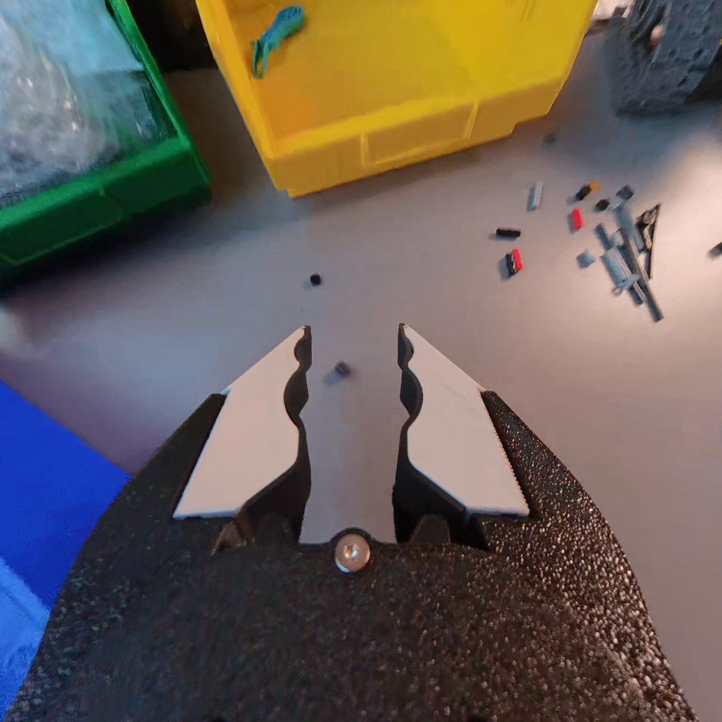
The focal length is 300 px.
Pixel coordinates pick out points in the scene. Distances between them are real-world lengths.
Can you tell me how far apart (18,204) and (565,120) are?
39.5 centimetres

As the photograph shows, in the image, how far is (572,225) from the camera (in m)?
0.22

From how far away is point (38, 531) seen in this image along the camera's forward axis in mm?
100

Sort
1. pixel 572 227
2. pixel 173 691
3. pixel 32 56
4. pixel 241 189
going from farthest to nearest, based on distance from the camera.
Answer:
pixel 241 189 > pixel 572 227 > pixel 32 56 > pixel 173 691

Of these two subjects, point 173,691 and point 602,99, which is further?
point 602,99

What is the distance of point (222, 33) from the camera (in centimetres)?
17.3

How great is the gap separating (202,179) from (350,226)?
10.5cm

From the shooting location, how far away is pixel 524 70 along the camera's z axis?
0.714 feet

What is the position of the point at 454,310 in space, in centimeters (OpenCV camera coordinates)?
(6.2, -3.4, 20.3)

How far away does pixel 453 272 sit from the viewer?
212mm

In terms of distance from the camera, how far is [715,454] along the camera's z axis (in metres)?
0.17

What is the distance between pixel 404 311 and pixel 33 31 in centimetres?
30.4

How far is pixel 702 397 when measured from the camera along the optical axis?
17.7cm

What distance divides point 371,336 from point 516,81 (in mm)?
188

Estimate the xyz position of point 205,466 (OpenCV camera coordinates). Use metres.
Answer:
(-0.036, 0.025, 0.071)

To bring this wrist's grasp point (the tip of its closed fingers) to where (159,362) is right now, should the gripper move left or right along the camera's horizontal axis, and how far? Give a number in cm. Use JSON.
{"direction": "left", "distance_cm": 13.4}

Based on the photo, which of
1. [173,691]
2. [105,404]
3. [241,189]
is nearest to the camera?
[173,691]

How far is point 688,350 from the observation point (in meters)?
0.19

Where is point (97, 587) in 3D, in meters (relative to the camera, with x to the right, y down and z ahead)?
(-0.044, 0.038, 0.051)

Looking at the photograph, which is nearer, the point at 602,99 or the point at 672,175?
the point at 672,175

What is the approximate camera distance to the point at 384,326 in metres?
0.20

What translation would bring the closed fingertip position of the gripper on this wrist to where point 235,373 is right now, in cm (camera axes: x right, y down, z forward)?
(-8.1, 2.2, 4.4)

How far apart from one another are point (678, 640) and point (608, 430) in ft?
0.32

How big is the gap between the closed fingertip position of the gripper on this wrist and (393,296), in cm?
6.7

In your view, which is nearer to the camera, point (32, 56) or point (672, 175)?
point (32, 56)

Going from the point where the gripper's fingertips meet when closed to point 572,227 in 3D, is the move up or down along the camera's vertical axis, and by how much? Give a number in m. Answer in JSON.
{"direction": "up", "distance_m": 0.082}

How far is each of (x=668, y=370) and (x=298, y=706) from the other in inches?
9.63
